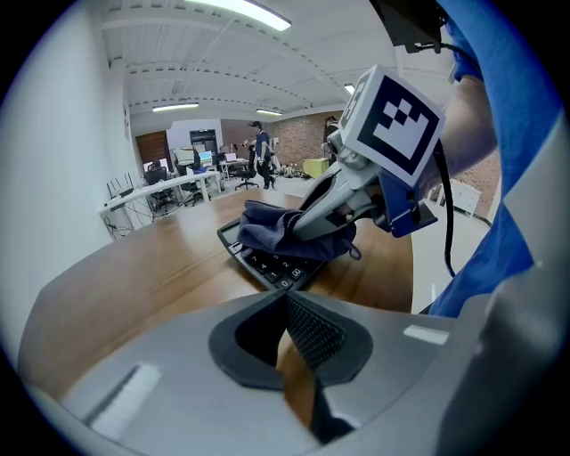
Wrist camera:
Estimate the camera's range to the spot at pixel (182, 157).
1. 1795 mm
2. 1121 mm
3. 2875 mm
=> 1. 1795 mm
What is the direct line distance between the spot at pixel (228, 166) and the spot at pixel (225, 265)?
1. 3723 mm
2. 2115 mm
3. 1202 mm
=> 1. 3723 mm
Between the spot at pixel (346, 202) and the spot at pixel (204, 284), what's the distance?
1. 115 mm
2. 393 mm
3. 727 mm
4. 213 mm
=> 4. 213 mm
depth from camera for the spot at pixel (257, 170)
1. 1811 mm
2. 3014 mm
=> 2. 3014 mm
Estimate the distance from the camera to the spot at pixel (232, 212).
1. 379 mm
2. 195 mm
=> 1. 379 mm
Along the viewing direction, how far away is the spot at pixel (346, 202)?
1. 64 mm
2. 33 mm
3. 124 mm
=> 3. 124 mm
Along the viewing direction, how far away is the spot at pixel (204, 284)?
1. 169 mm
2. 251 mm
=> 1. 169 mm
